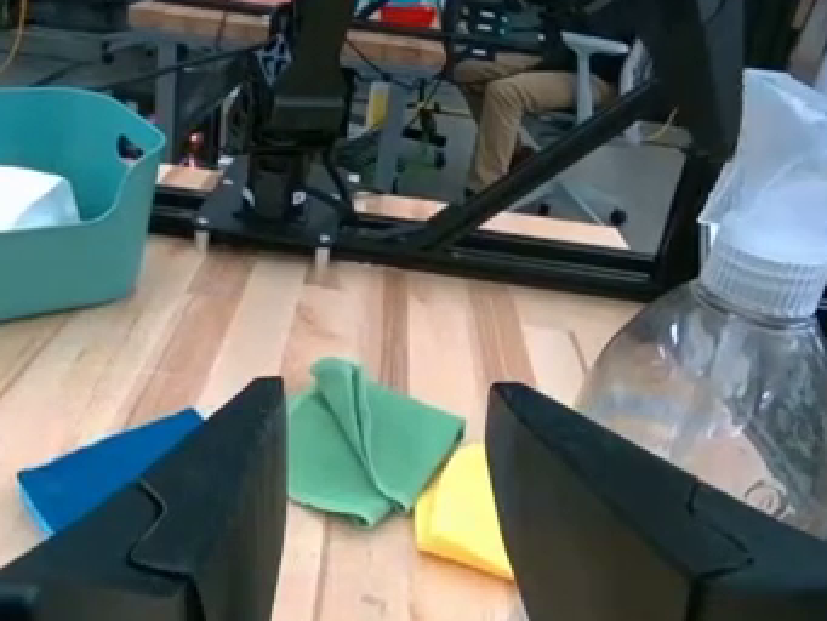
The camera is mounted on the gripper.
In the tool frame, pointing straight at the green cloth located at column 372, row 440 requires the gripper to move down.
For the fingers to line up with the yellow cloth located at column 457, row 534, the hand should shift 5.9 centimeters right.
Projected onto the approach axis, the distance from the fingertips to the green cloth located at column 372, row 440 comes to 30.8 centimeters.
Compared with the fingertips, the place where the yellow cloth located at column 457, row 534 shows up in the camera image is lower.
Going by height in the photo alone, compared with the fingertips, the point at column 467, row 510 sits lower.
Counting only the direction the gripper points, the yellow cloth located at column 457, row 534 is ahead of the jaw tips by 24.8 centimeters.
